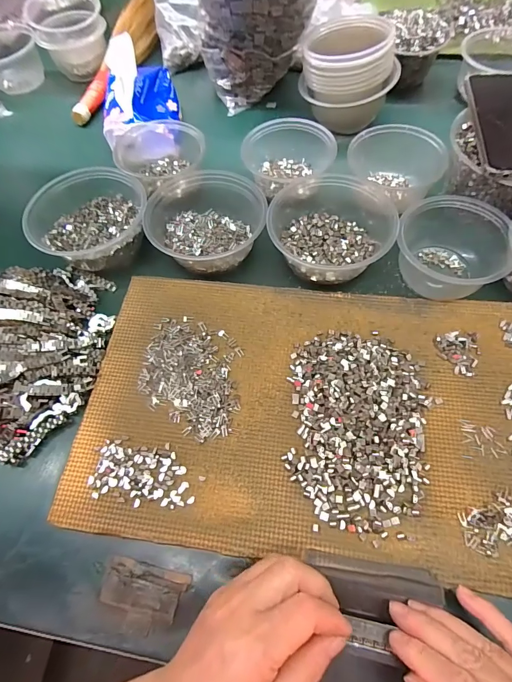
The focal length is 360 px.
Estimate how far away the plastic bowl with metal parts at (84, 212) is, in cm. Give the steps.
Edge pixels: (21, 218), (143, 217)
Physical size ≈ 14.4 cm
Size in the image = √((143 - 21)² + (218 - 217)²) = 122 px
Distance from the camera = focal length × physical size / size in the image = 360 × 14.4 / 122 = 42.5 cm
